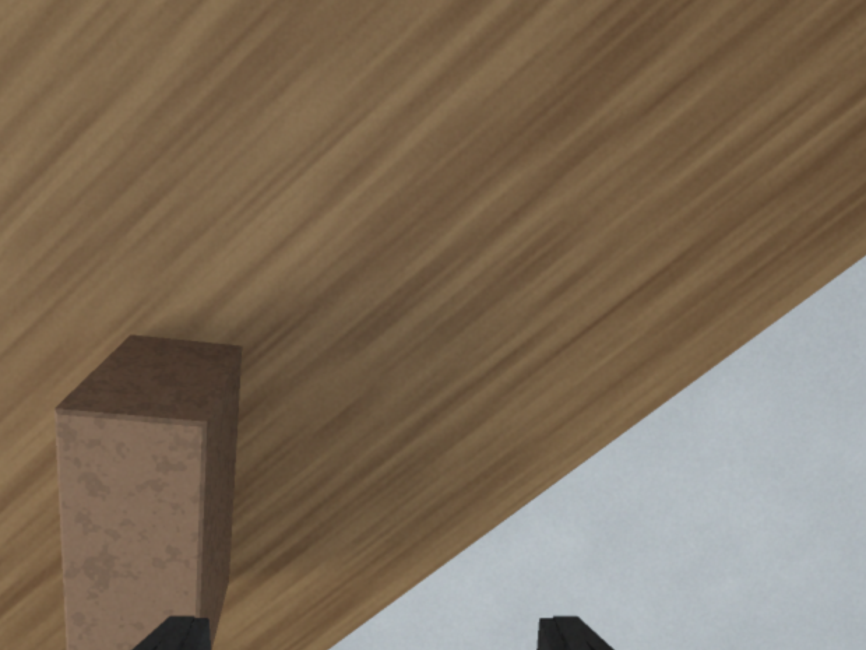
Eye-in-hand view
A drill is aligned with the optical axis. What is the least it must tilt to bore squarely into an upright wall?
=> 72°
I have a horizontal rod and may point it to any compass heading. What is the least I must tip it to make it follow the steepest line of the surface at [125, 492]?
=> 0°
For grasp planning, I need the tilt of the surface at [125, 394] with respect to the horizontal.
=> 90°
